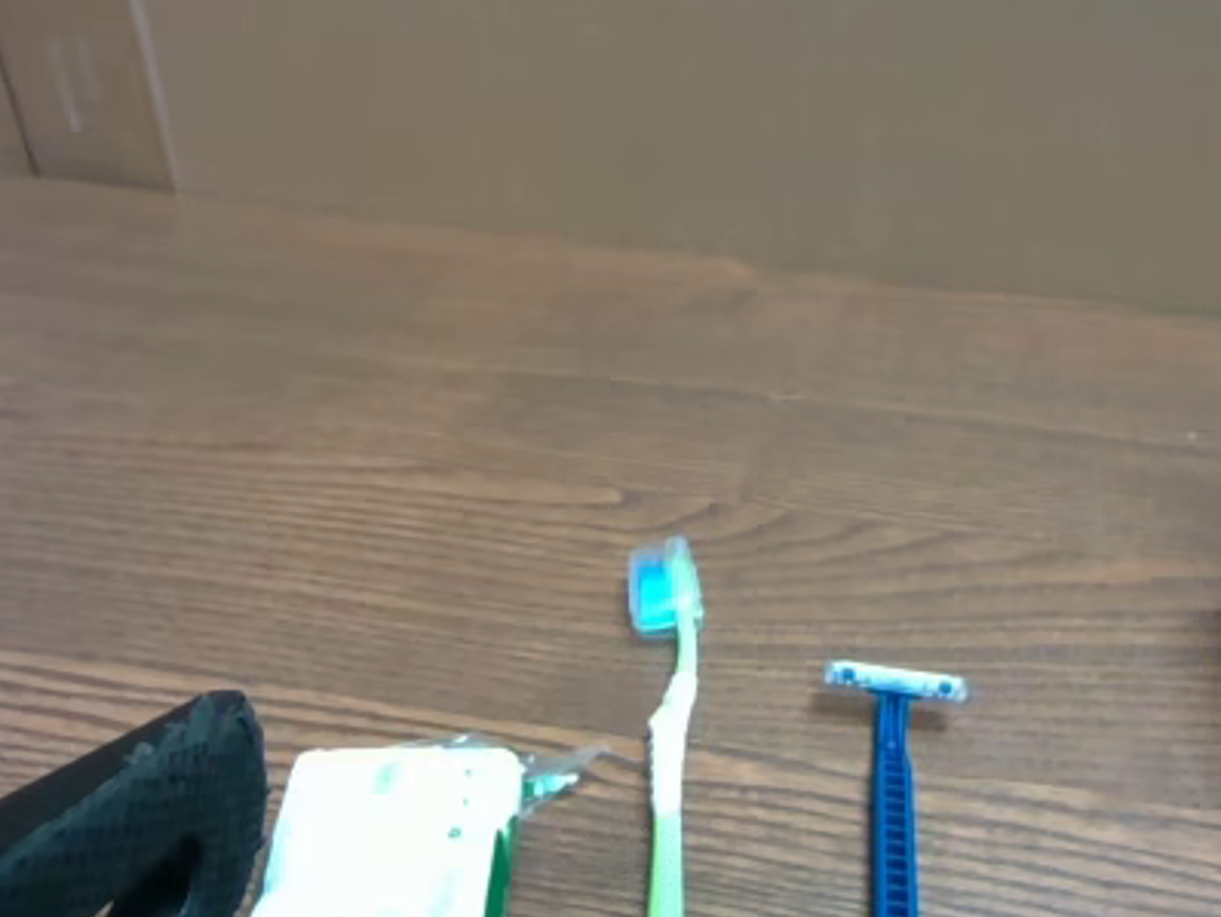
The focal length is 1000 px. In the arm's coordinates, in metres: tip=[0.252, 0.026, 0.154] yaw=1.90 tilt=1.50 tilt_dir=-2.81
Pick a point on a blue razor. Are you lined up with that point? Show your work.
Blue razor: at (897, 685)
Where the gripper would land, going straight down: below the image
Gap right in the image ~ 0.058 m
Gap up in the image ~ 0.158 m
Image right, in the arm's axes = (cos(yaw), sin(yaw)) = (cos(1.90), sin(1.90)) = (-0.323, 0.946)
Image up, in the arm's axes = (-sin(yaw), cos(yaw)) = (-0.946, -0.323)
Move = gap right * image right + gap up * image up = 0.058 * (-0.323, 0.946) + 0.158 * (-0.946, -0.323) = (-0.168, 0.004) m
Goal = tip + move = (0.252, 0.026) + (-0.168, 0.004) = (0.084, 0.030) m
Length of the move = sqrt((-0.168)**2 + 0.004**2) = 0.168 m
Lined up (within 0.02 m)? 0.168 >= 0.02, so no
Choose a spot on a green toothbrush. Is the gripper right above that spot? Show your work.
Green toothbrush: at (667, 593)
Where the gripper would land, going straight down: below the image
Gap right in the image ~ -0.017 m
Gap up in the image ~ 0.195 m
Image right, in the arm's axes = (cos(yaw), sin(yaw)) = (cos(1.90), sin(1.90)) = (-0.323, 0.946)
Image up, in the arm's axes = (-sin(yaw), cos(yaw)) = (-0.946, -0.323)
Move = gap right * image right + gap up * image up = -0.017 * (-0.323, 0.946) + 0.195 * (-0.946, -0.323) = (-0.179, -0.079) m
Goal = tip + move = (0.252, 0.026) + (-0.179, -0.079) = (0.073, -0.053) m
Length of the move = sqrt((-0.179)**2 + (-0.079)**2) = 0.196 m
Lined up (within 0.02 m)? 0.196 >= 0.02, so no
